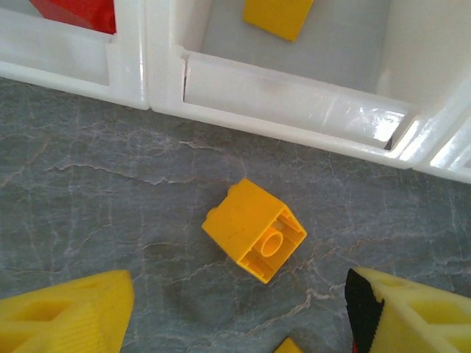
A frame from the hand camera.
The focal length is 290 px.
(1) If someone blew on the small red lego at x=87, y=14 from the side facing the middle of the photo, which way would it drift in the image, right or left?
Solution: left
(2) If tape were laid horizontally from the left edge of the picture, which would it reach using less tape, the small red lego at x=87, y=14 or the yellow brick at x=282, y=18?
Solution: the small red lego
